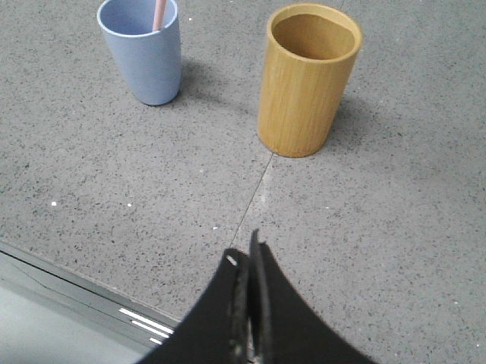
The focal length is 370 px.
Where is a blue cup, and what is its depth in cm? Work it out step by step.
Position in the image: (145, 53)
Edges: (112, 53), (180, 53)
Apparent size = 180 − 112 = 68 px
Real size ≈ 6.9 cm
Distance = focal length × real size ÷ apparent size = 370 × 6.9 ÷ 68 = 37.5 cm
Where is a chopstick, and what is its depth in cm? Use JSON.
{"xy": [160, 14], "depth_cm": 34.3}
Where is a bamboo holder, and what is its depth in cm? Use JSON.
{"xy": [307, 80], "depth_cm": 31.4}
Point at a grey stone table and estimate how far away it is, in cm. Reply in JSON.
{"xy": [395, 228], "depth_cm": 36.2}
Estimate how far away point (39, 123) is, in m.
0.43
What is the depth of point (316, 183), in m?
0.39
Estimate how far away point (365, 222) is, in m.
0.36
